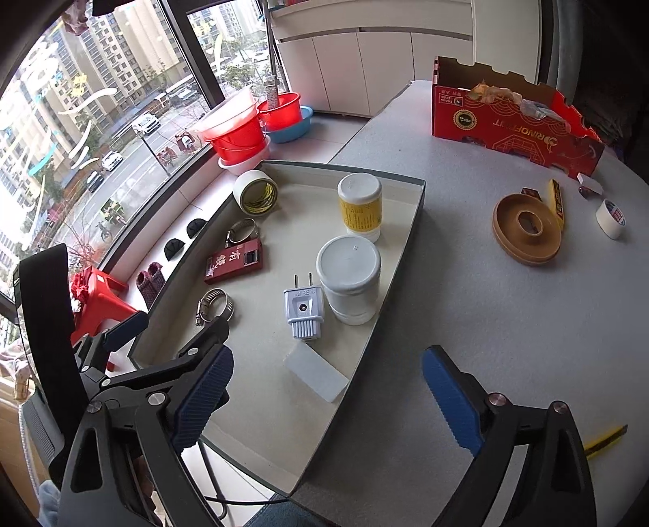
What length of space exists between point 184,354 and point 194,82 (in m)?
1.623

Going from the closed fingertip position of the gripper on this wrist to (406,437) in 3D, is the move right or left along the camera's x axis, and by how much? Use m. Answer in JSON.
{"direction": "right", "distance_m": 0.057}

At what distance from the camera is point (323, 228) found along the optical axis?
9.95 inches

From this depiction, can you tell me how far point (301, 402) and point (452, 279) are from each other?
0.537 ft

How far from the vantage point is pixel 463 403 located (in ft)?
0.231

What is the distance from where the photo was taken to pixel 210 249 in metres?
0.262

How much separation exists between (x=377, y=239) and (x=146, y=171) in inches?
59.49

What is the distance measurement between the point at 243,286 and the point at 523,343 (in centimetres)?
26.6

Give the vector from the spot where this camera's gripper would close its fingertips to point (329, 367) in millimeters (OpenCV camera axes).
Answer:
(0, 30, 48)

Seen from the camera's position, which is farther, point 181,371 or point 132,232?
point 132,232

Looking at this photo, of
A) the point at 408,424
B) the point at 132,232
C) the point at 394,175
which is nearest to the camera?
the point at 408,424

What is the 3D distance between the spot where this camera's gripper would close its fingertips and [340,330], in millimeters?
70

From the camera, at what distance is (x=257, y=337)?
0.209 meters

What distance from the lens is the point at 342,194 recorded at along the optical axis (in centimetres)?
18.4

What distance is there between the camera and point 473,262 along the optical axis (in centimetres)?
20.6

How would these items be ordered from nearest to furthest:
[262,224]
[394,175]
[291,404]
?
1. [291,404]
2. [394,175]
3. [262,224]

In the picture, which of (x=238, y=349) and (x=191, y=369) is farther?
(x=238, y=349)

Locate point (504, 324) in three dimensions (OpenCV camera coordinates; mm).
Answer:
(152, 40, 173)

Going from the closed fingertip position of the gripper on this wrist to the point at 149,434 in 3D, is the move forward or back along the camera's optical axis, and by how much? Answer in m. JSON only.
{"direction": "back", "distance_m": 0.080}

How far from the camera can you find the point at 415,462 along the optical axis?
13.9 centimetres

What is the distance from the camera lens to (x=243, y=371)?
0.196 m

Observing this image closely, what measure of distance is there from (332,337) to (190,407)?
0.138 m

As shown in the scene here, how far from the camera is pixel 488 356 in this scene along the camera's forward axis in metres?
0.165

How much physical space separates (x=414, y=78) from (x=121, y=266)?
1835 millimetres

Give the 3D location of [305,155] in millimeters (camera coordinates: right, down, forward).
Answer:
(-120, -673, 1257)

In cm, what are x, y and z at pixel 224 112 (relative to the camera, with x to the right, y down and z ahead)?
(-49.6, -79.3, 93.6)

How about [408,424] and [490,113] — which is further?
[490,113]
